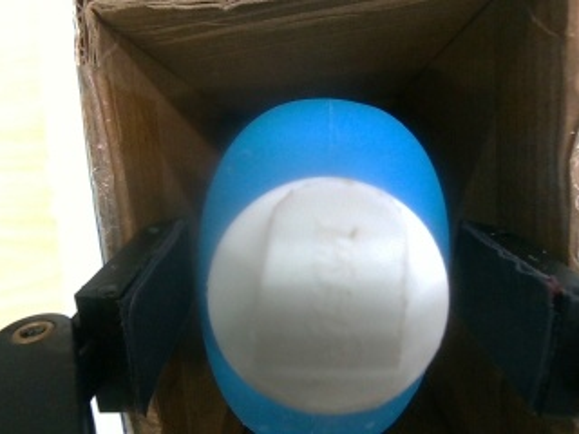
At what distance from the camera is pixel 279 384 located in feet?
0.229

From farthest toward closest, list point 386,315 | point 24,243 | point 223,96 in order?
point 24,243 > point 223,96 > point 386,315

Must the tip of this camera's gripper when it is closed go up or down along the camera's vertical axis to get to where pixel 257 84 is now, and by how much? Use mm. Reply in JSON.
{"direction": "up", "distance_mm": 50}

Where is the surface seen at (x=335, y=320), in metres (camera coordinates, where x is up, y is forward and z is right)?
(-0.018, 0.068, 0.008)

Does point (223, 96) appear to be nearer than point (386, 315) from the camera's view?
No

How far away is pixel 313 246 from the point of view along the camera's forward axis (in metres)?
0.069

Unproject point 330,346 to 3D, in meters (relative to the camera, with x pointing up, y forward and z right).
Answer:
(-0.023, 0.069, 0.007)

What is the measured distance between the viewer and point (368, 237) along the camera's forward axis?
6.9 cm

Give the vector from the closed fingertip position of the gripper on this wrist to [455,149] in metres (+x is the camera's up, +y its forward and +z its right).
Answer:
(0.027, 0.007, 0.042)

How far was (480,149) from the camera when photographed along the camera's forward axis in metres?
0.106

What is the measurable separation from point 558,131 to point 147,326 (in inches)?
3.41

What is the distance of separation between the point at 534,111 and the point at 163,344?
0.296 feet

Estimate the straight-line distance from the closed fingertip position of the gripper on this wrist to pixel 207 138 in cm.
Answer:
5.7

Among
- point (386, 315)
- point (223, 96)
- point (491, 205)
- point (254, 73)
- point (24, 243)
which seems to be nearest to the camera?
point (386, 315)

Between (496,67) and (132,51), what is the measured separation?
8.5 cm

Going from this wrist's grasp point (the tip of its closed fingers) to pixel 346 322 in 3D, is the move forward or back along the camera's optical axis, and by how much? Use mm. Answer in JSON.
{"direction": "back", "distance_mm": 44}

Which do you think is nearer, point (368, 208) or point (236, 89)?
point (368, 208)

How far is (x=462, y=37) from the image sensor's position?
0.351ft

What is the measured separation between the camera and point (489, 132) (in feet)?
0.332

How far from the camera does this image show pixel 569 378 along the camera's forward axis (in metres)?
0.066

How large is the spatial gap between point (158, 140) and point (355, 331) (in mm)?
69

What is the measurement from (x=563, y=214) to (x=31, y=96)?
29.9 centimetres

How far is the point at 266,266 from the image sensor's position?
0.225 feet

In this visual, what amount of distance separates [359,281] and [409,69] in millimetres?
94

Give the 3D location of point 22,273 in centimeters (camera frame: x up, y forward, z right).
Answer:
(-4.0, 26.9, -18.8)

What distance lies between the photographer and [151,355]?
69 mm

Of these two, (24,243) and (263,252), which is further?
(24,243)
